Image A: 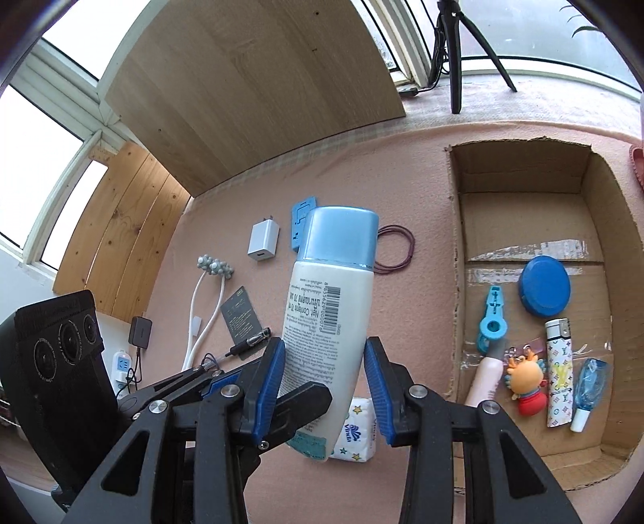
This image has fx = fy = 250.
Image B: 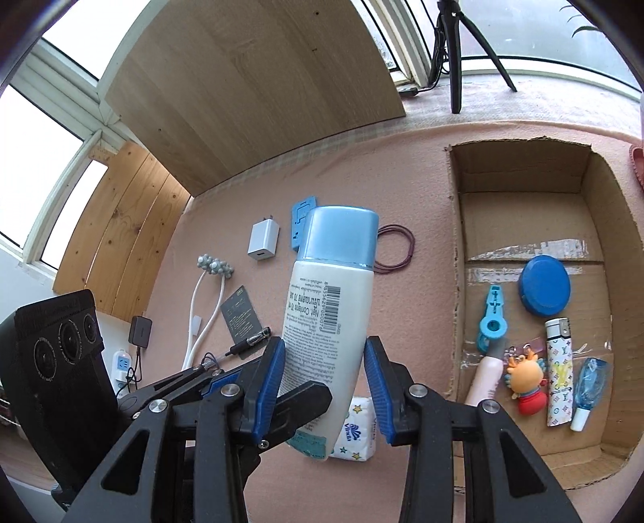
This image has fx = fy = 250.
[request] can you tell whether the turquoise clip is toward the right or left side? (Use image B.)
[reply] right
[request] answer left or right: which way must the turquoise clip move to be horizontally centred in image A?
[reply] left
